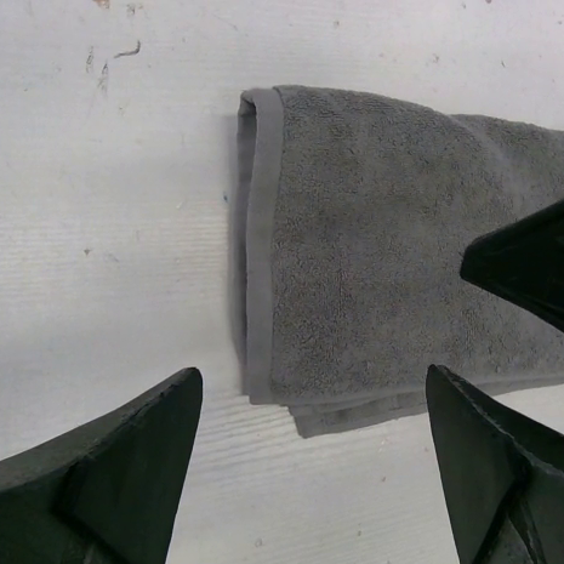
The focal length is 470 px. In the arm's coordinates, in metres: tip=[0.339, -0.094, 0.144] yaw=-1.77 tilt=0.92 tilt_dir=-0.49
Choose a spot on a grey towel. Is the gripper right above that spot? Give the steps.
Grey towel: at (366, 193)
Going straight down, the gripper lands at: (245, 344)
Error right in the picture ~ 0.067 m
Error up in the picture ~ 0.087 m
Picture right, in the arm's axes = (cos(yaw), sin(yaw)) = (cos(-1.77), sin(-1.77)) = (-0.198, -0.980)
Picture up, in the arm's axes = (-sin(yaw), cos(yaw)) = (0.980, -0.198)
Move = error right * picture right + error up * picture up = 0.067 * (-0.198, -0.980) + 0.087 * (0.980, -0.198) = (0.072, -0.083) m
New position = tip + move = (0.339, -0.094) + (0.072, -0.083) = (0.411, -0.177) m
Length of the move = sqrt(0.072**2 + (-0.083)**2) = 0.110 m
Lined up (within 0.02 m)? 0.110 >= 0.02, so no
